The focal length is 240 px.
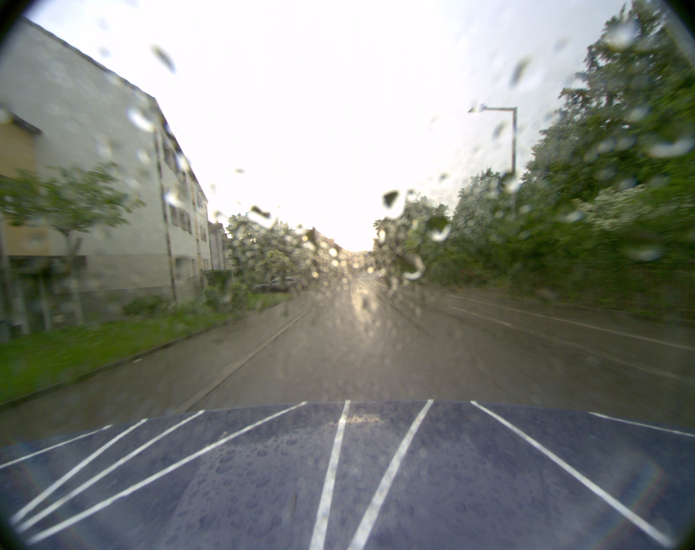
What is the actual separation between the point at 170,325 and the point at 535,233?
12.3 metres

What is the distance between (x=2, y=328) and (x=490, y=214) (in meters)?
23.6

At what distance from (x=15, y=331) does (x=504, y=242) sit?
54.1ft

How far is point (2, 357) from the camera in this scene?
182 inches

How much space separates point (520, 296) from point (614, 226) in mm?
4587

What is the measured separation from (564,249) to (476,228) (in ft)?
42.2

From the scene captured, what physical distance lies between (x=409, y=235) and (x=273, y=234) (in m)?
24.9

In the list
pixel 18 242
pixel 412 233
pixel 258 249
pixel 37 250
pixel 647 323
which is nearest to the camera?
pixel 647 323

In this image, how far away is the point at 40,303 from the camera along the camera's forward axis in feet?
27.1

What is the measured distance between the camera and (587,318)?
23.1 feet

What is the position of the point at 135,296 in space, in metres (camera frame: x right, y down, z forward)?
(-8.34, 0.74, 9.52)

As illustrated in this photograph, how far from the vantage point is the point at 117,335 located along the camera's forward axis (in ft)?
19.3

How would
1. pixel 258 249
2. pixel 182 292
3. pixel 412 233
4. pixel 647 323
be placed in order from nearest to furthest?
pixel 647 323 < pixel 182 292 < pixel 412 233 < pixel 258 249

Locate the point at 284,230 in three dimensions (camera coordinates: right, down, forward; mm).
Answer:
(-14339, -10548, 54658)

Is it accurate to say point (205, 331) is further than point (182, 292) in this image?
No

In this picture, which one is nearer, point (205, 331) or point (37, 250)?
point (205, 331)

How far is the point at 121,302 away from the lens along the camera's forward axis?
937cm

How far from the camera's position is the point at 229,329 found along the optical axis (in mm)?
7969

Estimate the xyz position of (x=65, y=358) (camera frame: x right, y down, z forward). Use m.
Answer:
(-5.05, 1.43, 4.35)

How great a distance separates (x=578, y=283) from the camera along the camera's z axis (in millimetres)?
7553

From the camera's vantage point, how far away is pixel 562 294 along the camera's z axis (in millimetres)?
8168

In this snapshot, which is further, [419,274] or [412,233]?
[412,233]

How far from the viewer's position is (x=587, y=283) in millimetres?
7297
